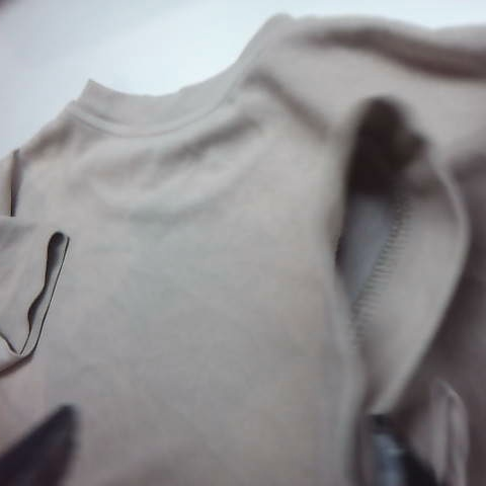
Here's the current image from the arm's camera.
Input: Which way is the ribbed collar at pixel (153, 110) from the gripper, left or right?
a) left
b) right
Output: a)
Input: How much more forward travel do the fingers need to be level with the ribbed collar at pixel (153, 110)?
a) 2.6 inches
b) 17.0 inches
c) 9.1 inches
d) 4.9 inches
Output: c)
